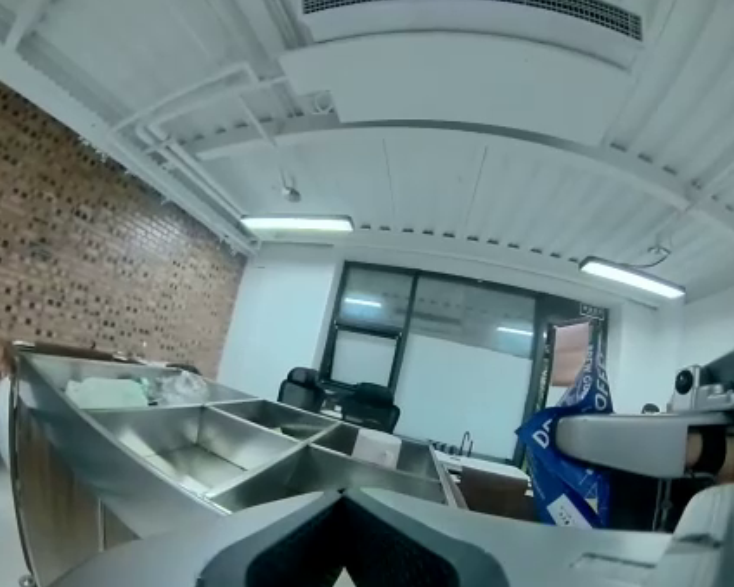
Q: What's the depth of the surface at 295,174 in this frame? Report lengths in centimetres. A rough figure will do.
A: 240 centimetres
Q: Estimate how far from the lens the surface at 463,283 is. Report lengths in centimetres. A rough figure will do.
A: 333 centimetres
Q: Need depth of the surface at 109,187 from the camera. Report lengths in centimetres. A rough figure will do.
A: 157 centimetres
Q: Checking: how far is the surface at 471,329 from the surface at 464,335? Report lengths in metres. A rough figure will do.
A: 0.11 metres
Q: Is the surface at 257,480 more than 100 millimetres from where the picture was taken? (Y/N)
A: Y
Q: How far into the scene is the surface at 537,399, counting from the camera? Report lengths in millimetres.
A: 2804 millimetres
